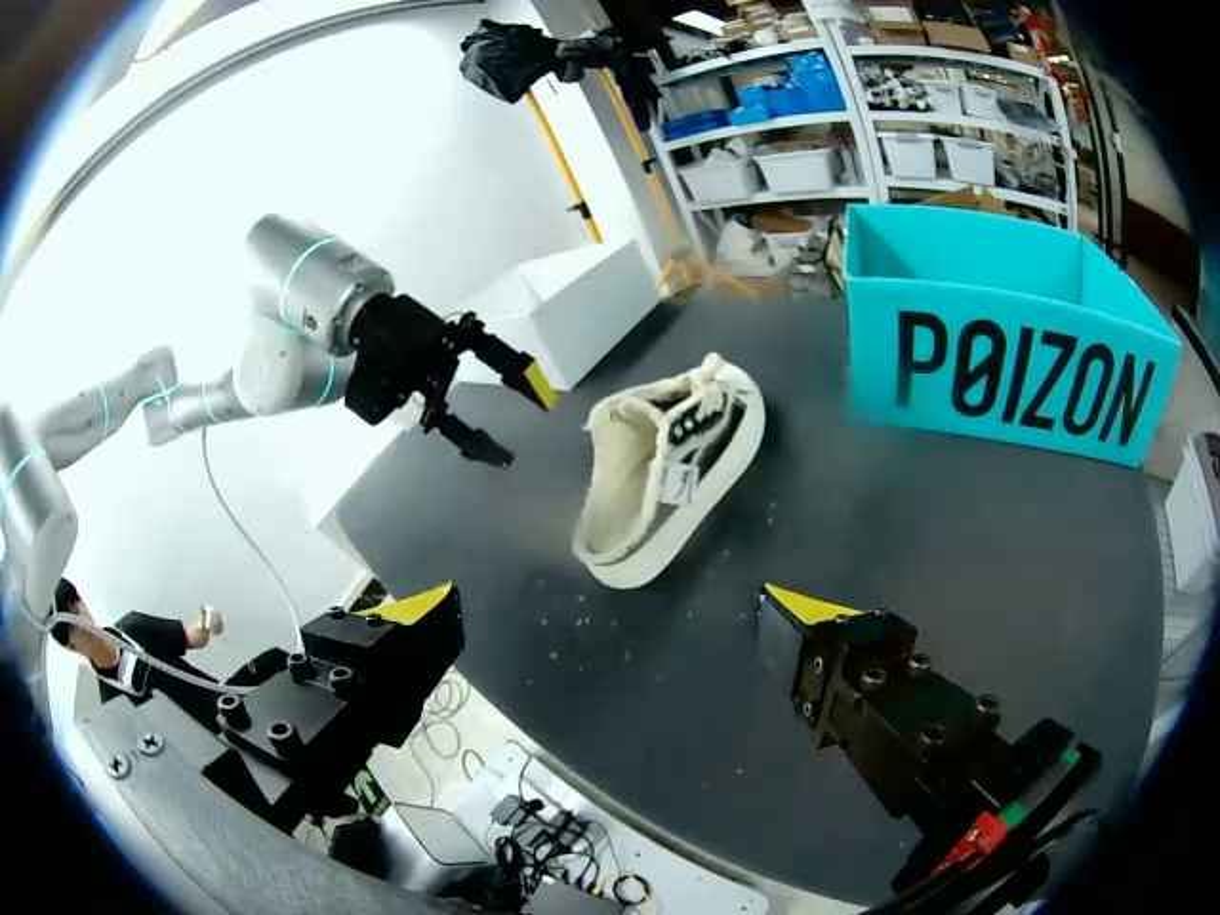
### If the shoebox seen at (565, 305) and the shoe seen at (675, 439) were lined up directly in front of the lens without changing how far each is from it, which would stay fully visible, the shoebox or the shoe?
the shoe

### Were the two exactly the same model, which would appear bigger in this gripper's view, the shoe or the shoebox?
the shoe

